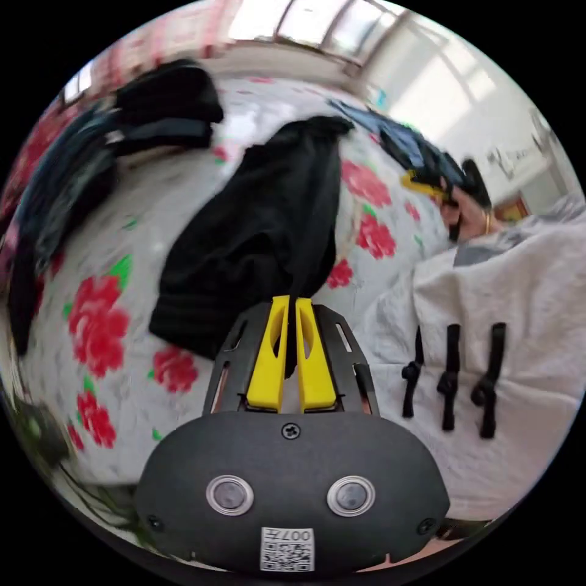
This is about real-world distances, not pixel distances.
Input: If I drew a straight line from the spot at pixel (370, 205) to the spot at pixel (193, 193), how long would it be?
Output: around 41.3 cm
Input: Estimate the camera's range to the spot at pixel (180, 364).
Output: around 20.3 cm
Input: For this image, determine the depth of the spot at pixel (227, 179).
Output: around 29.5 cm
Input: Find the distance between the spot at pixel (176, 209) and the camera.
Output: around 25.4 cm
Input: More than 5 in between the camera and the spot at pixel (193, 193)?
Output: yep
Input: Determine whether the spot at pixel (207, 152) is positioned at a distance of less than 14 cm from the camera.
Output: nope
